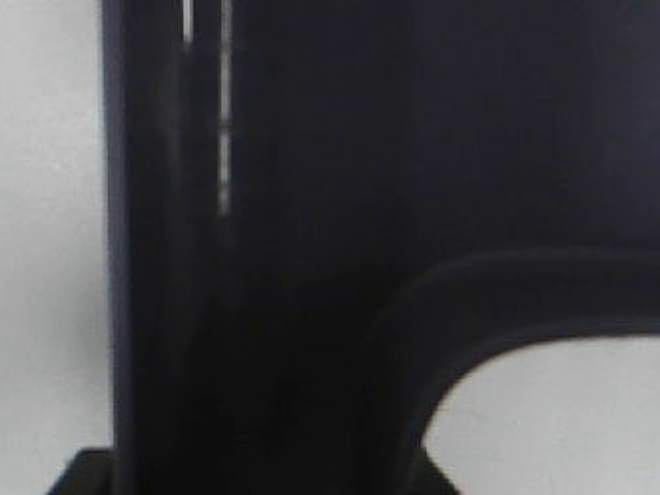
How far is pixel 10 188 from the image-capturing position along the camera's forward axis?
0.534ft

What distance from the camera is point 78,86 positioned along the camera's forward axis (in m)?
0.16

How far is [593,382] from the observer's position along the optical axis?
7.06 inches

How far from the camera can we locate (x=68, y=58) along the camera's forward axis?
0.526ft

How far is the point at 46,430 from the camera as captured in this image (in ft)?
0.56

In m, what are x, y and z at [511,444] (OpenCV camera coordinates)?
(0.032, 0.035, 0.180)

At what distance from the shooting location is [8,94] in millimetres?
160

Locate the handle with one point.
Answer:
(252,226)

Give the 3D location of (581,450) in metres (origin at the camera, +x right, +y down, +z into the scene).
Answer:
(0.045, 0.036, 0.181)

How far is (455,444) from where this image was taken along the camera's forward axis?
0.18 metres

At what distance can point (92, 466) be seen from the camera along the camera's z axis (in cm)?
10.8
